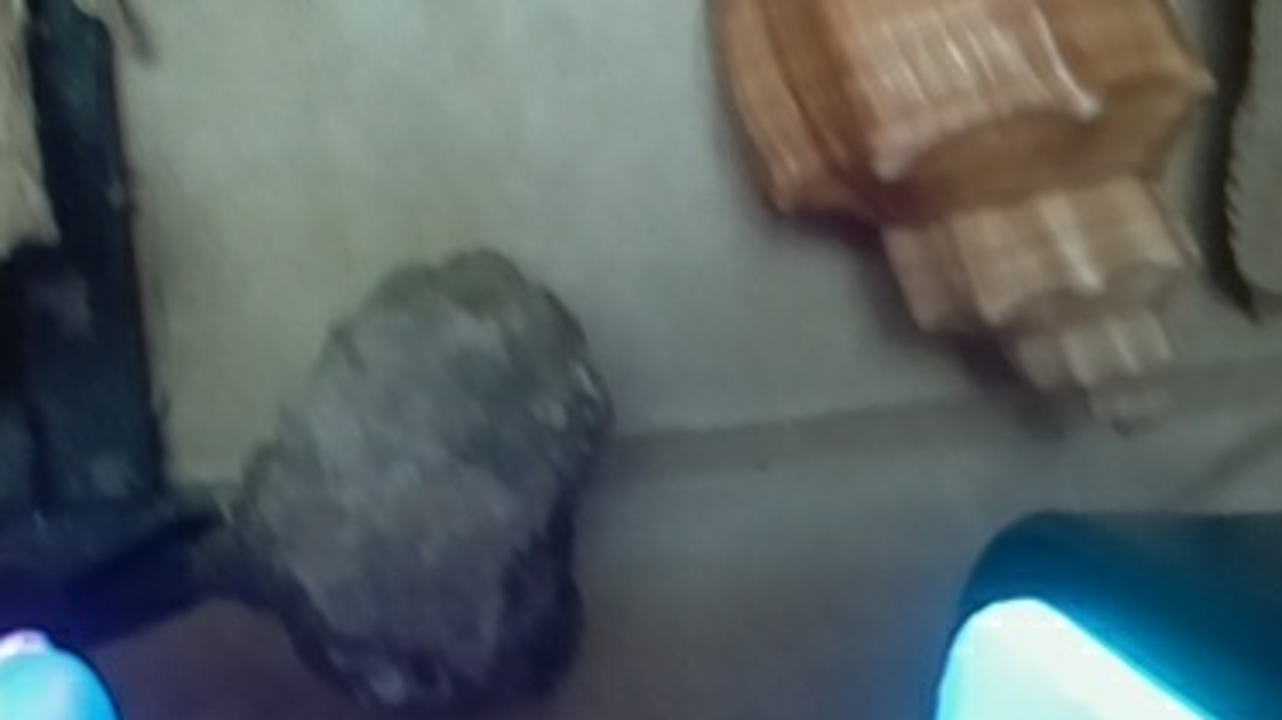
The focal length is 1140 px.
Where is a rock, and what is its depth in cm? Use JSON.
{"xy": [402, 522], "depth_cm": 8.1}
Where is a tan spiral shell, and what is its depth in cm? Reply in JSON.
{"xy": [958, 70], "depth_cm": 8.0}
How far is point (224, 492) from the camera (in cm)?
10.9
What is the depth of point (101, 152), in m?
0.103
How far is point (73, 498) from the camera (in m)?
0.103
